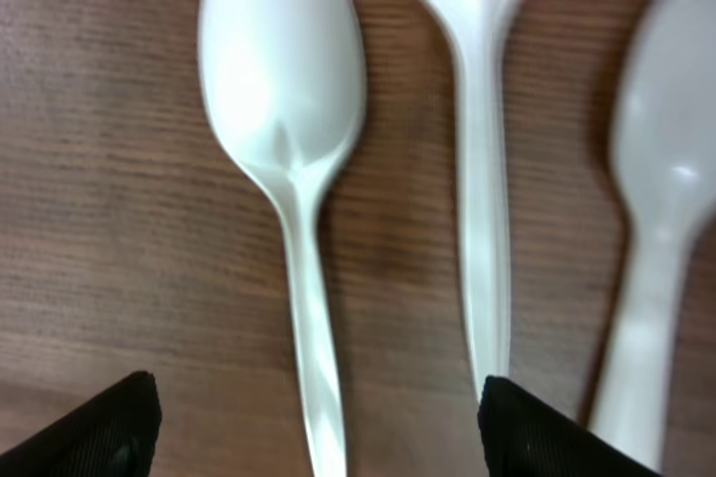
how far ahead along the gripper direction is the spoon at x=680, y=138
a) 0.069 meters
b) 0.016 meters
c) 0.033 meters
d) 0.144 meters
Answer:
c
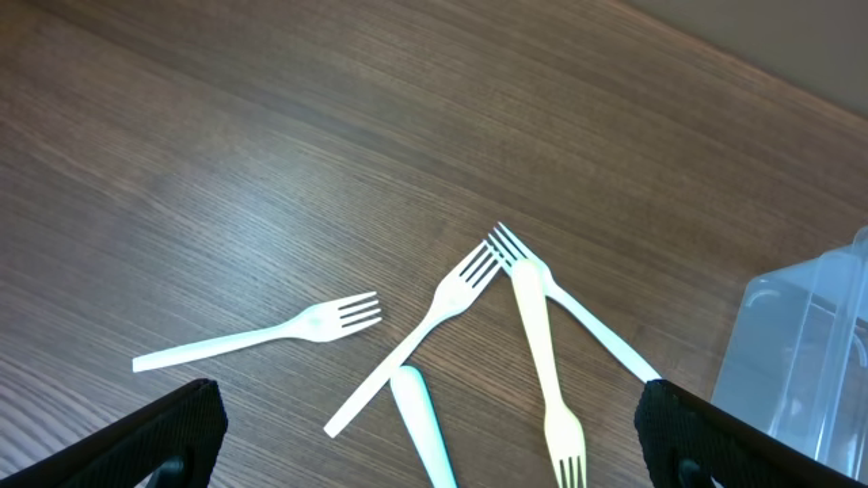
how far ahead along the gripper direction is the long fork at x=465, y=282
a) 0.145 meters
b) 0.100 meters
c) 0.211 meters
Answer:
c
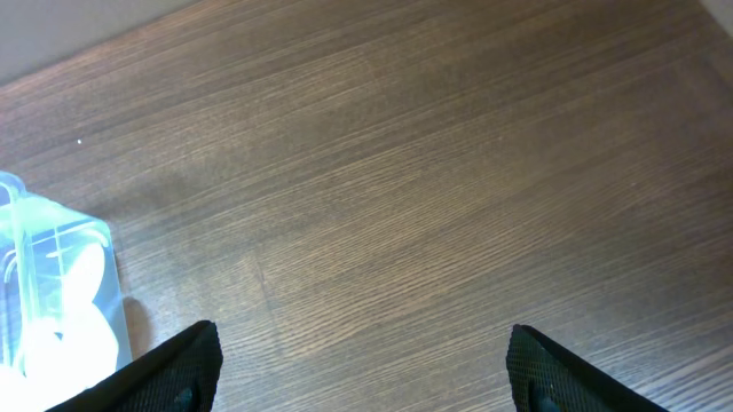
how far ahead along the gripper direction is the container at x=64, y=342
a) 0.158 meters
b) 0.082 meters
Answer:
a
